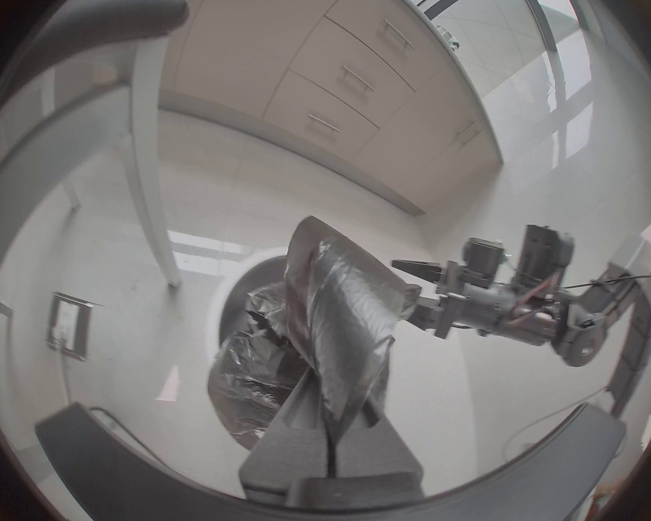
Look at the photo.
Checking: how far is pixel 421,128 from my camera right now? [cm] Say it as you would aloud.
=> sixty-eight centimetres
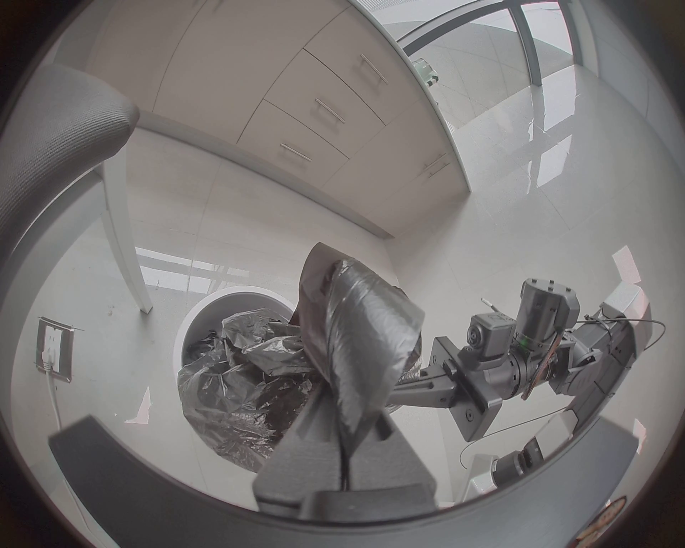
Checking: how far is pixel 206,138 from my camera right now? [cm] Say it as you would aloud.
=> fifty-five centimetres
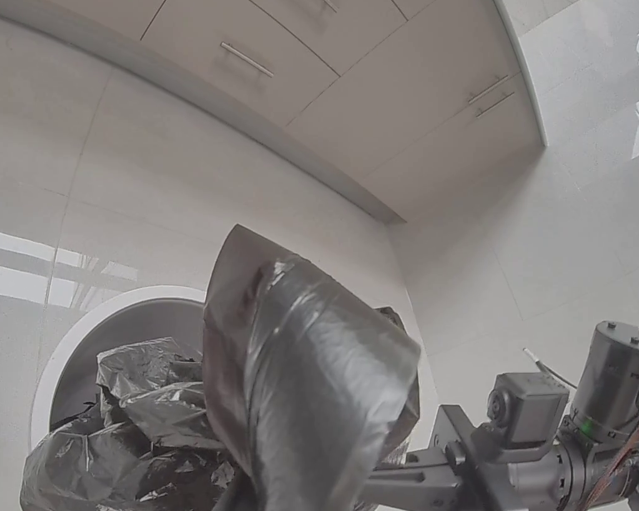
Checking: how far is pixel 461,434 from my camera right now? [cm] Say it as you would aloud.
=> seventeen centimetres
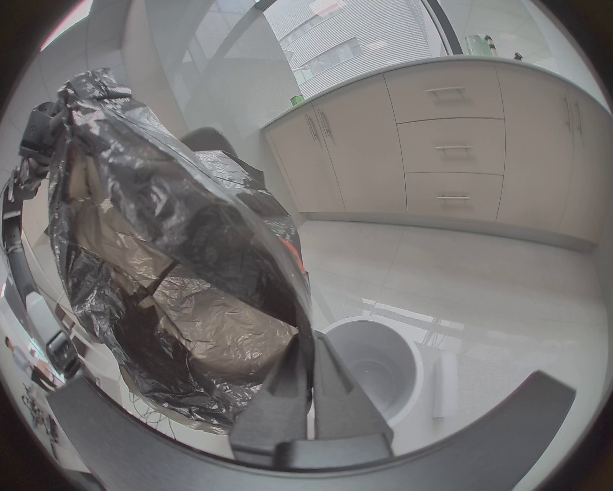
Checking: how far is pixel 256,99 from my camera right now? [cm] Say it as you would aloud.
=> eighty-six centimetres
